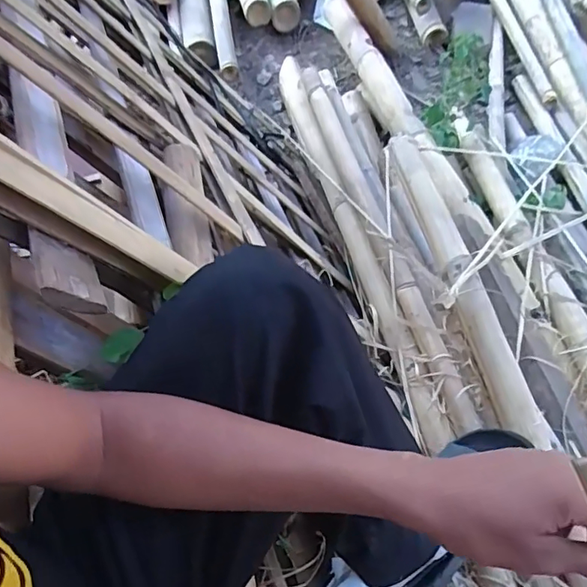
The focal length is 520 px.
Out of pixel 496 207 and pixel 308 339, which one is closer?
pixel 308 339

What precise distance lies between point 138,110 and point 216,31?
103.3 cm

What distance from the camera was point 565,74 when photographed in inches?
58.84

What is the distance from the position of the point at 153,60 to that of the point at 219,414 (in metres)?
0.742

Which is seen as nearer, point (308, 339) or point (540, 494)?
point (540, 494)

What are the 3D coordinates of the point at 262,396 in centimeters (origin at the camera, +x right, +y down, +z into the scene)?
(-2.1, 7.3, 35.5)

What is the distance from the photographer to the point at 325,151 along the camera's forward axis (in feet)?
3.672

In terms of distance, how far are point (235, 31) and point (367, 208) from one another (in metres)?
1.044

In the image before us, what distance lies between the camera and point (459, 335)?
0.841 m

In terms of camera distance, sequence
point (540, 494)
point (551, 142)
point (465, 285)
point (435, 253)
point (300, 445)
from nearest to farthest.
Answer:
point (540, 494) → point (300, 445) → point (465, 285) → point (435, 253) → point (551, 142)

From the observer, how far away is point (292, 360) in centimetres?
35.4

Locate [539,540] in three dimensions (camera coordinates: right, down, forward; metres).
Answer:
(0.138, 0.139, 0.277)

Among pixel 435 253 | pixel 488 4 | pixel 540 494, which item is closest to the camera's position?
pixel 540 494

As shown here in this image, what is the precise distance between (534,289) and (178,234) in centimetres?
63.5

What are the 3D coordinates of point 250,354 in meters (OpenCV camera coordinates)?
(-0.030, 0.044, 0.353)

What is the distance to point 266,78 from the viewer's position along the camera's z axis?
1.611m

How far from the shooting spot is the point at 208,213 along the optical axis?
62.5 cm

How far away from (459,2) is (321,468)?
174.1 centimetres

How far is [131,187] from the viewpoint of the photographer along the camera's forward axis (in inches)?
23.23

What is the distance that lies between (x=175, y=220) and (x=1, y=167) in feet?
0.968

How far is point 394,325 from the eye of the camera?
85.7cm

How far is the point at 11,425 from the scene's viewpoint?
0.882 feet

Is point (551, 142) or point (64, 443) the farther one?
point (551, 142)
